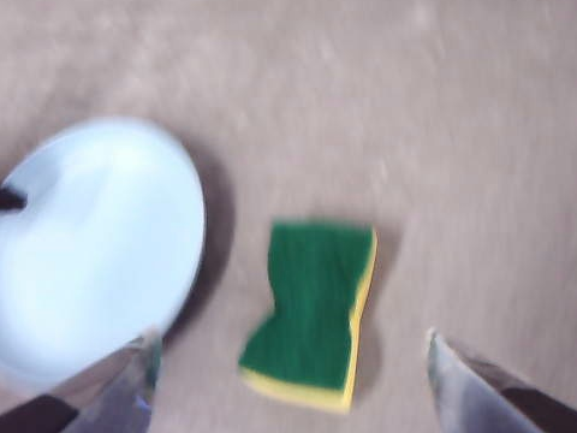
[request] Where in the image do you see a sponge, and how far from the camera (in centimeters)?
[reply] (315,308), 31 centimeters
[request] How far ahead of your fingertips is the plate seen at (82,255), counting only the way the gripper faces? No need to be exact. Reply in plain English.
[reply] 27 centimeters in the pointing direction.
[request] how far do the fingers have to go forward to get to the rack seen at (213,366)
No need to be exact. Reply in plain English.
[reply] I can't find the rack in this picture.
